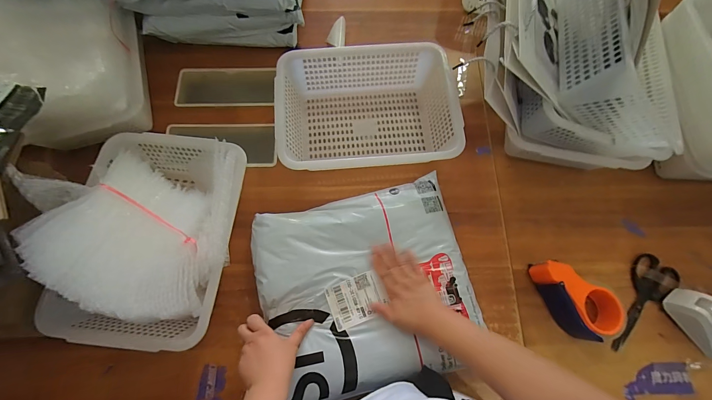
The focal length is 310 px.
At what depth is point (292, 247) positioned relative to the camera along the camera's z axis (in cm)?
53.4

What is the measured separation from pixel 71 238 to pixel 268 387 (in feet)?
1.08

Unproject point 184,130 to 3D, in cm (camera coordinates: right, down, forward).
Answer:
(-38.5, -15.7, 68.9)

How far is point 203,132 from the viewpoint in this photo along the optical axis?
2.301ft

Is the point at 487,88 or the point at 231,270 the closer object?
the point at 487,88

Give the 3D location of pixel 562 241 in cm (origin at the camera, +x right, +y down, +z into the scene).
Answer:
(42.4, 8.5, 62.8)

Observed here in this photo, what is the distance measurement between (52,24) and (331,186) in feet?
1.77

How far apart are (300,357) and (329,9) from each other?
79.5 centimetres

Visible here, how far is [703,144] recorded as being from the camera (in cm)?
54.0

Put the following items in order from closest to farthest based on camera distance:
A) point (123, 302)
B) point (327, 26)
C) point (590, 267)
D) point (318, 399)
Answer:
point (123, 302), point (318, 399), point (590, 267), point (327, 26)

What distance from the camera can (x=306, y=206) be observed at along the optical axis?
62.1cm

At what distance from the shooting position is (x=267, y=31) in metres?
0.71

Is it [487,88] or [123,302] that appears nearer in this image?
[123,302]

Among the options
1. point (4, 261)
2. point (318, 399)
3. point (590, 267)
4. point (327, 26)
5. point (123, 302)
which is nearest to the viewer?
point (4, 261)

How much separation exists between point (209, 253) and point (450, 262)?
0.40m

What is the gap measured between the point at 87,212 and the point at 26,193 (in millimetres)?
75

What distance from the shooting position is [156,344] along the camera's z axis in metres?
0.46

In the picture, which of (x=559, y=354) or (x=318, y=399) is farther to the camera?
(x=559, y=354)

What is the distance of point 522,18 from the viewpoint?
45.4 cm

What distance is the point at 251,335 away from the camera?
48.0 cm

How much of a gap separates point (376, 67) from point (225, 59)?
0.46 meters

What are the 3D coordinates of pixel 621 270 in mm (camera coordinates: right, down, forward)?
(519, 137, 598)

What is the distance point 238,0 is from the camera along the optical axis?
630mm
